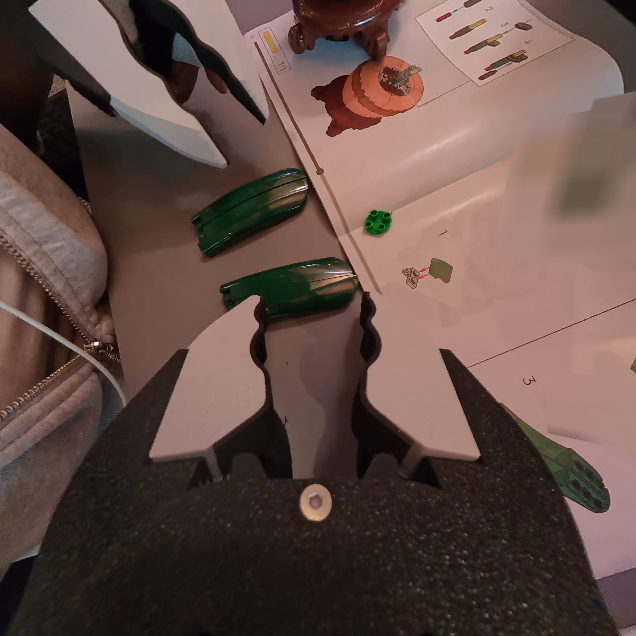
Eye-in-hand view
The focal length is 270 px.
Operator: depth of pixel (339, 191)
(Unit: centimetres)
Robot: 16.7
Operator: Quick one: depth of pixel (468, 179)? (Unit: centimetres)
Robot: 15.8
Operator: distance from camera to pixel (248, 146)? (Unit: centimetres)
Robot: 19.4
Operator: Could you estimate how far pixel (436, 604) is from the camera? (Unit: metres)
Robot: 0.039
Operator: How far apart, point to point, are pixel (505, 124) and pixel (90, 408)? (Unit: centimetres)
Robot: 30.3
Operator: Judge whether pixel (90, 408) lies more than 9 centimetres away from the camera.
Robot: yes
